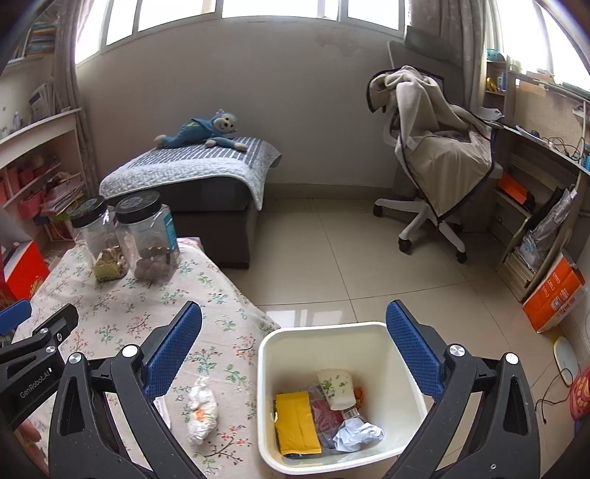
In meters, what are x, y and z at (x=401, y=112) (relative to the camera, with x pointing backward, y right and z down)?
(-0.642, 0.371, -0.450)

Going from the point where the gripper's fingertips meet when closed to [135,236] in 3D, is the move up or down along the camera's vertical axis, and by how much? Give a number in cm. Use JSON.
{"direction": "up", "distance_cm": 4.5}

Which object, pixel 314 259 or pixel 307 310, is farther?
pixel 314 259

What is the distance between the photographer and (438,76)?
67.5 cm

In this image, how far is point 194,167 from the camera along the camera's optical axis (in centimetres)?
58.1

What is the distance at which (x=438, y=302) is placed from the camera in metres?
0.703

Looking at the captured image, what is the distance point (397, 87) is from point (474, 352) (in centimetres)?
98.7

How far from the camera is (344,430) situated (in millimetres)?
303

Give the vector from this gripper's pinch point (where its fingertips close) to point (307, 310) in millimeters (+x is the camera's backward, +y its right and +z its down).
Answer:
(-553, 37, 176)

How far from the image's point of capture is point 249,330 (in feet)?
1.104

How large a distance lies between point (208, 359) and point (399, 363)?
28.6 cm

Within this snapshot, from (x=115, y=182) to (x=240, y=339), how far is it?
66.8 centimetres

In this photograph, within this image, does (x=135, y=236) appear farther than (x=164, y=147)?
No

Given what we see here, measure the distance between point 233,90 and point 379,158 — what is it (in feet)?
2.943

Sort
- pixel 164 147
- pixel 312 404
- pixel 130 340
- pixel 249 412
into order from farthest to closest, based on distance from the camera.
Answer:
pixel 164 147 → pixel 312 404 → pixel 130 340 → pixel 249 412

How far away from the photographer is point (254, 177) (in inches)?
26.01

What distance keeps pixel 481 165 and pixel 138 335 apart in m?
1.069

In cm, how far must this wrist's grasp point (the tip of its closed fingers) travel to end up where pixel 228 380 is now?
21.4

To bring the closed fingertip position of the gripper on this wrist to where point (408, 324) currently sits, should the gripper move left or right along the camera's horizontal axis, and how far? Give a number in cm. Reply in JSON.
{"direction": "right", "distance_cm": 4.9}

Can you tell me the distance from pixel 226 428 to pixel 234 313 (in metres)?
0.189

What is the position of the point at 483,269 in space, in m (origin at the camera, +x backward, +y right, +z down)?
(-0.842, 0.940, 0.144)

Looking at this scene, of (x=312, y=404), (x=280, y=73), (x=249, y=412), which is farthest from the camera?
(x=280, y=73)

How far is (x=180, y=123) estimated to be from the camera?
38.43 inches

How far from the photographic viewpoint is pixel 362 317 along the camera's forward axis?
661 millimetres

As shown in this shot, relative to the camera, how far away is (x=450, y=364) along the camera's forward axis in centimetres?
5.9

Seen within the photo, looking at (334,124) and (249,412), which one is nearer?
(249,412)

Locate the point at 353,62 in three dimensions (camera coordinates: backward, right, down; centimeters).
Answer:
(-88.1, 30.1, -92.5)
